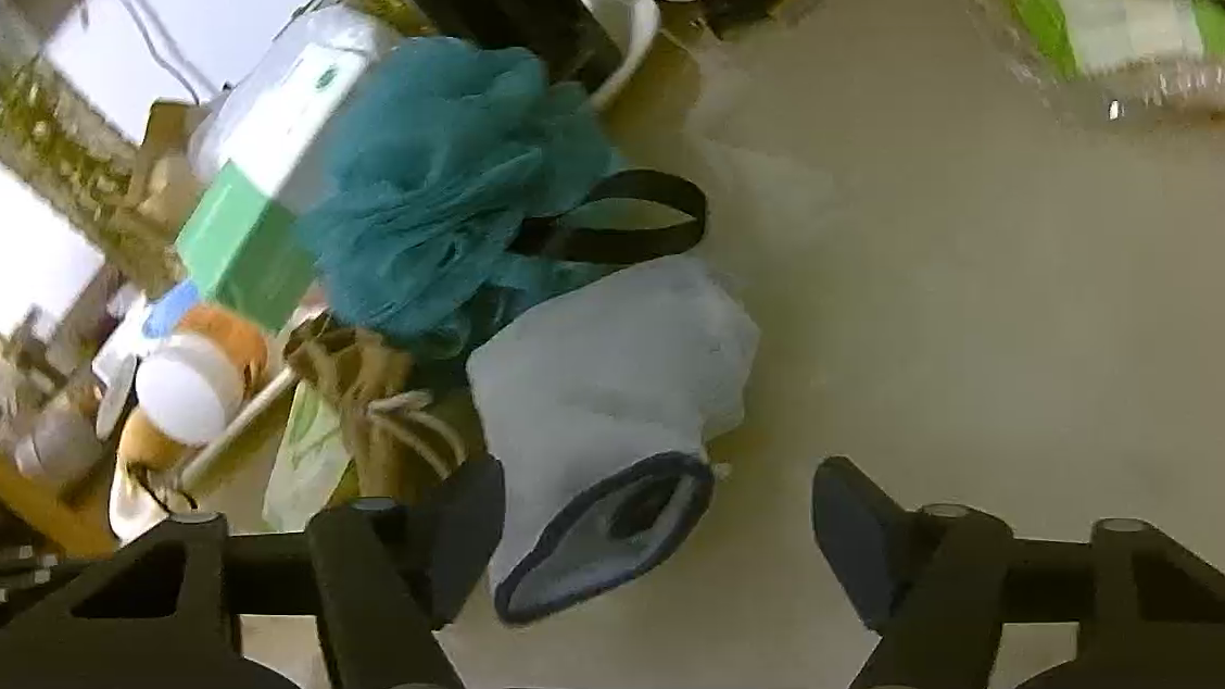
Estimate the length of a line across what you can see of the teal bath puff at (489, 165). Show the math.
Physical size ~ 11.1 cm
Endpoints: (316, 267), (590, 107)
Size in the image = sqrt((590 - 316)**2 + (267 - 107)**2) = 317 px
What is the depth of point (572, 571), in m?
0.18
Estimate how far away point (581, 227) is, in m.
0.24
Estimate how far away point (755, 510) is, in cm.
19.9
